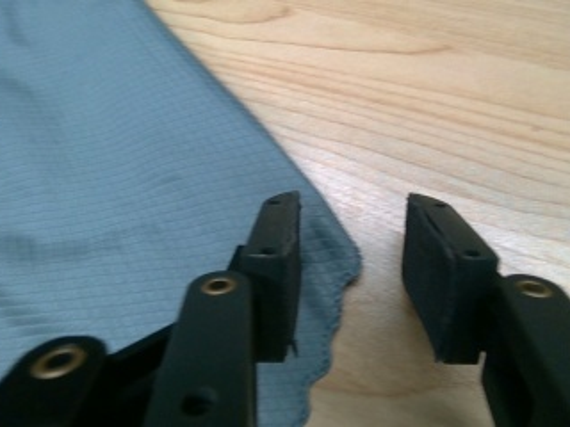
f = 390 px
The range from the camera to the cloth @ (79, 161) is 14.5 centimetres.
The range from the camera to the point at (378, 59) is 13.8 centimetres.
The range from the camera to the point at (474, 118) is 12.1 centimetres.
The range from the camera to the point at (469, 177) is 11.4 centimetres.
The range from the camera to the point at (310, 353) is 10.3 centimetres.
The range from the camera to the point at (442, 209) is 8.3 centimetres.
